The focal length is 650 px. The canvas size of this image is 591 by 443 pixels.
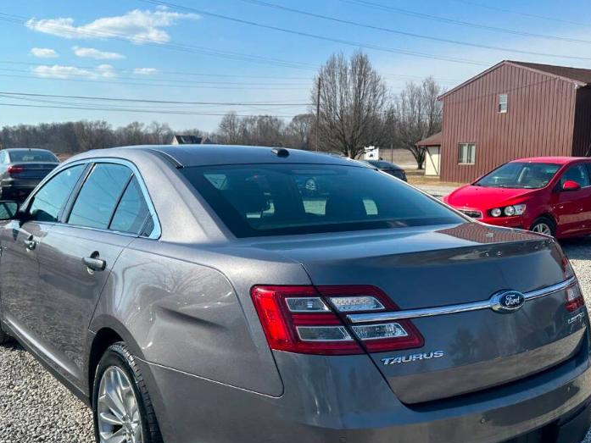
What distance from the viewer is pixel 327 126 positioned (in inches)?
2107

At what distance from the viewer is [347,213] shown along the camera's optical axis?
3.00 metres

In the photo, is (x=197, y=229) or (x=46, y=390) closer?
(x=197, y=229)

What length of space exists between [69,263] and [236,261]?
1.42 m

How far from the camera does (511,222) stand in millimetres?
9711

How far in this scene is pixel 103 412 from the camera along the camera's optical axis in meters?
2.90

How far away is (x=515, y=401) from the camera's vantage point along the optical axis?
2.24m

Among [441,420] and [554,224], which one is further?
[554,224]

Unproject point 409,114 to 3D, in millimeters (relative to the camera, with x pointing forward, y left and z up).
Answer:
(75945, -13340, 12402)

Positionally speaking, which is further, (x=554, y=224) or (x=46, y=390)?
(x=554, y=224)

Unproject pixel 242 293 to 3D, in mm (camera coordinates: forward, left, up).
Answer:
(2159, 180, -243)

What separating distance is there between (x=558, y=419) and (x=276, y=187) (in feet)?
5.25

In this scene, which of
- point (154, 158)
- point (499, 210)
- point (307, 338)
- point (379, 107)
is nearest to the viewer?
point (307, 338)

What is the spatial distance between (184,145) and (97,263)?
0.94 meters

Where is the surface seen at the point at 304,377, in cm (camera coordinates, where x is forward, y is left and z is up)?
(199, -3, -49)

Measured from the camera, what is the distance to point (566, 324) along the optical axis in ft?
8.28

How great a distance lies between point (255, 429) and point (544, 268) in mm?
1292

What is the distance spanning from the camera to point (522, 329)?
2.31 metres

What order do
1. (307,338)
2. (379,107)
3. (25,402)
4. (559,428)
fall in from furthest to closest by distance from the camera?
1. (379,107)
2. (25,402)
3. (559,428)
4. (307,338)

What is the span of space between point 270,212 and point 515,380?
4.09 feet

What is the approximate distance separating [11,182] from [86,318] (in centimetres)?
1500

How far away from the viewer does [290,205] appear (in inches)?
118

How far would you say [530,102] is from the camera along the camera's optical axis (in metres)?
32.8
